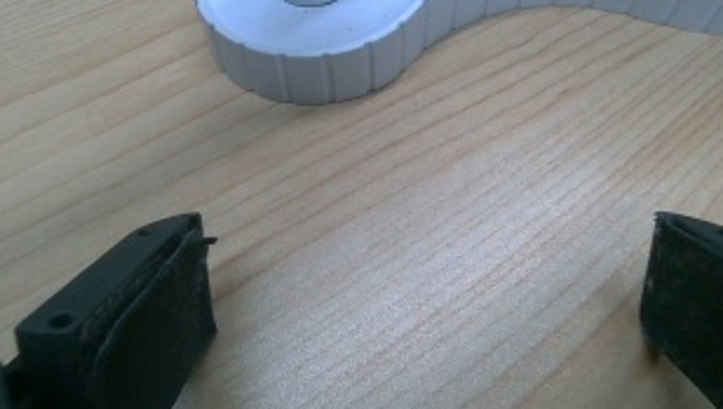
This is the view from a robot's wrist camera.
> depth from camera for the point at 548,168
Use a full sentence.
From the lens, the point at 548,168 is about 113 mm away.
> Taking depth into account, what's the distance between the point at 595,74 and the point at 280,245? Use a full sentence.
The real-world distance between the point at 595,74 and the point at 280,245 is approximately 88 mm.
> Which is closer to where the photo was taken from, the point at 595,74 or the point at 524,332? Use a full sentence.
Of the point at 595,74 and the point at 524,332, the camera is closer to the point at 524,332.
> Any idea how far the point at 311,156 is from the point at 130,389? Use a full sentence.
distance from the point at 311,156 to the point at 130,389 is roughly 64 mm
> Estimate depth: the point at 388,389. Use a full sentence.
The estimated depth of the point at 388,389 from the camera is 91 mm.
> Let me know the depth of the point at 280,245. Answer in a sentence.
The distance from the camera to the point at 280,245 comes out to 105 mm.
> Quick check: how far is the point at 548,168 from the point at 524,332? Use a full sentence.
As the crow flies, the point at 548,168 to the point at 524,332 is 38 mm.
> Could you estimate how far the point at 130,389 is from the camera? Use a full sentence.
Along the camera's viewing axis, the point at 130,389 is 65 mm out.
